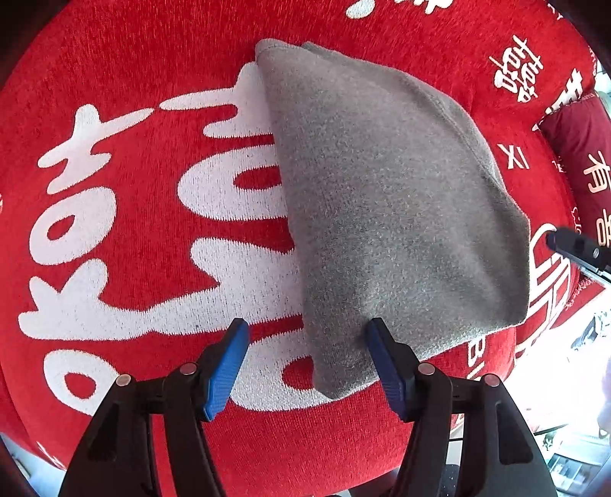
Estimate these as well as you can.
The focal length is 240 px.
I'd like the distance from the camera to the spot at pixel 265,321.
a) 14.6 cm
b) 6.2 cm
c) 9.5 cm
a)

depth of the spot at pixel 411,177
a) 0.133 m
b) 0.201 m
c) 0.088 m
a)

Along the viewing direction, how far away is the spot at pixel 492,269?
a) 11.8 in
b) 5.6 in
b)

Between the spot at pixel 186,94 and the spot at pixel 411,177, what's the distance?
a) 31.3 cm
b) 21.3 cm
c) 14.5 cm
b)

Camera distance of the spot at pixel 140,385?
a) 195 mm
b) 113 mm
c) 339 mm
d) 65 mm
d)

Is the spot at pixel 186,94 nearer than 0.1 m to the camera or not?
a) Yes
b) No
b)

